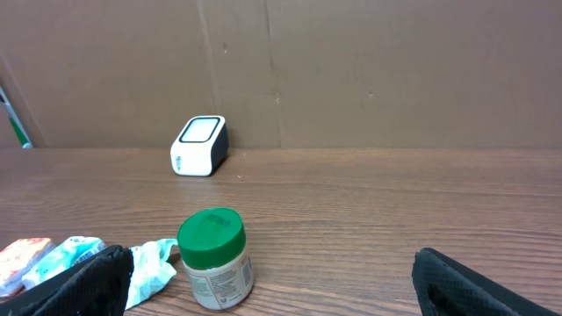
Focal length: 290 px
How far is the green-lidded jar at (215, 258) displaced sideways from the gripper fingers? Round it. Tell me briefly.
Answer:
About 6 centimeters to the left.
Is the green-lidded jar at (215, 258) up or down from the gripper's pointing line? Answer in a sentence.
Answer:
Shift down.
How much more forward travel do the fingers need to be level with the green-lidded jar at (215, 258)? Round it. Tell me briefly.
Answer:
12 centimeters or so.
